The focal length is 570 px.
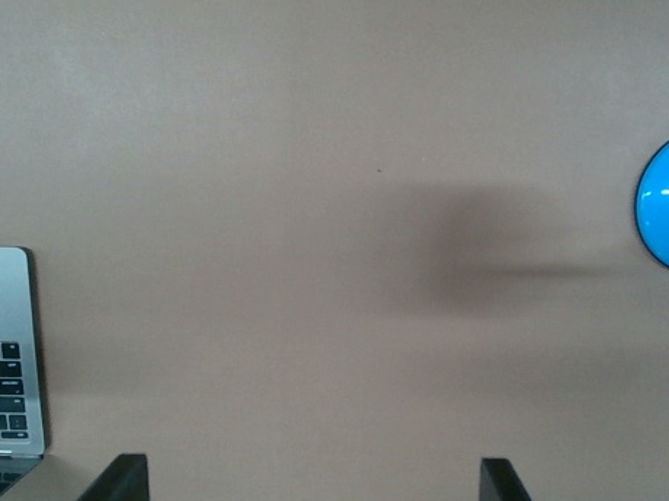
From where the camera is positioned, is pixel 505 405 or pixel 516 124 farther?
pixel 505 405

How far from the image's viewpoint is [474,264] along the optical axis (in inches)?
20.78

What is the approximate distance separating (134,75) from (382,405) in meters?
0.385

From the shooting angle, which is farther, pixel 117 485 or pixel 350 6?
pixel 350 6

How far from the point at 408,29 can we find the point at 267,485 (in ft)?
1.508

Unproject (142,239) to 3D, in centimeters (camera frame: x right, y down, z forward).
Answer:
(-18.0, -1.0, 53.5)

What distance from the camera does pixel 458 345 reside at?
540 mm

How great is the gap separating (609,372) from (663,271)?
0.110 m

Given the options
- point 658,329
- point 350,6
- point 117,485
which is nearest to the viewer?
point 117,485

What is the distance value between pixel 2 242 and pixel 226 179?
222 millimetres

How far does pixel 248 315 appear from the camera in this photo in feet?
1.779

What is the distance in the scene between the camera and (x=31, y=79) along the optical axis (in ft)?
1.691

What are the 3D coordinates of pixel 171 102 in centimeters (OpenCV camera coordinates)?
(-14.6, -13.3, 51.4)

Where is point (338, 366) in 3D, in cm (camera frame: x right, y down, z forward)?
(0.5, 11.3, 54.7)

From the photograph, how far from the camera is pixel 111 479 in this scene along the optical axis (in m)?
0.133

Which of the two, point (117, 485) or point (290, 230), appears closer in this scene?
point (117, 485)

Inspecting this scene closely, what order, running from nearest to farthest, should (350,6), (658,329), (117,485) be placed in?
(117,485) < (350,6) < (658,329)

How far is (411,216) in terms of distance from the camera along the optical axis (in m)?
0.523

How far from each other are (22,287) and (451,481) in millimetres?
458

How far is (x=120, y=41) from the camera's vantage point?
20.00 inches

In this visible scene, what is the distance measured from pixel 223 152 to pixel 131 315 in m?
0.180

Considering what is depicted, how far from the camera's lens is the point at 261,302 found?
1.771 ft

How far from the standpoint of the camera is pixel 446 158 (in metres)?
0.514
